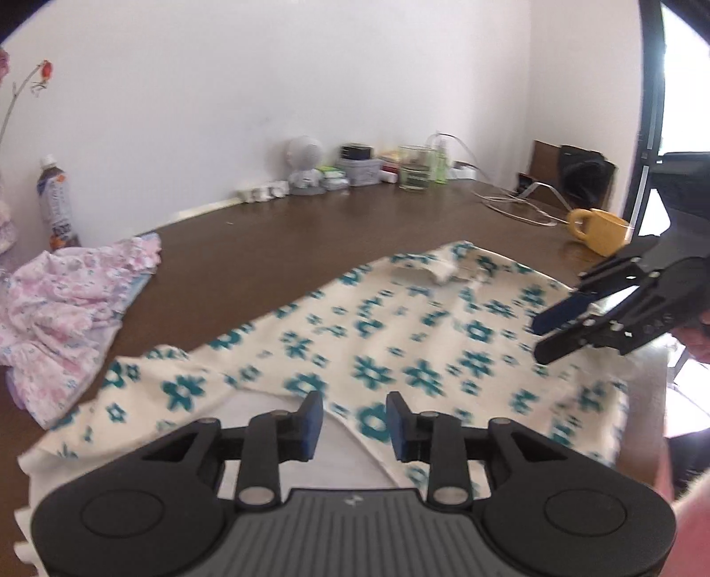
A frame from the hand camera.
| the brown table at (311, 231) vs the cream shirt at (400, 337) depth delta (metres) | 0.226 |
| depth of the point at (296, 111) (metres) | 0.636 |
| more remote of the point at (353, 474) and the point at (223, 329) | point at (223, 329) |
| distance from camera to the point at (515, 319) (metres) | 0.319 |
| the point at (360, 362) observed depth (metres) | 0.262 |
